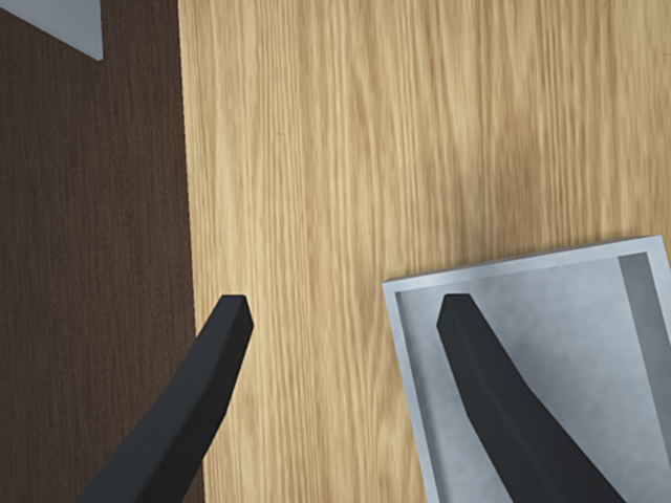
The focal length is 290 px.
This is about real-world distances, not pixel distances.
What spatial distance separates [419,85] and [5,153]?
2.203 metres

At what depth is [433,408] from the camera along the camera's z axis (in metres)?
0.211

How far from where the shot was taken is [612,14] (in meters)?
0.175

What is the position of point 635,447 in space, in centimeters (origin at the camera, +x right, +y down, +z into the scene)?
(18.2, 11.9, 17.4)

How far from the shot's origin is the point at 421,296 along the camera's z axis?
0.212 meters

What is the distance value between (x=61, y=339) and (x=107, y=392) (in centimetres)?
37.4

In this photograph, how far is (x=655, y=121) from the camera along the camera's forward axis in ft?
0.558

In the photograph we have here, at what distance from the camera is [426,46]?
0.210 metres

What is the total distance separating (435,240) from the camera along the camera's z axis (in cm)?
21.1

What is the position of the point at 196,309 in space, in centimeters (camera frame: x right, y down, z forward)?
(-13.8, 5.8, 28.5)

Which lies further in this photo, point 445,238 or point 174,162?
point 174,162

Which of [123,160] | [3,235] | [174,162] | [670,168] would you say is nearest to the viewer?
[670,168]

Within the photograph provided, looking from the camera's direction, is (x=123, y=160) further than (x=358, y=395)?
Yes

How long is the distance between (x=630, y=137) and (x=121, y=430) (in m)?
1.764

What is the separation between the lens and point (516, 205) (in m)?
0.194

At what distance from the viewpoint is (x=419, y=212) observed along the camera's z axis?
0.214 meters

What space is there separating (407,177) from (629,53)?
145 millimetres
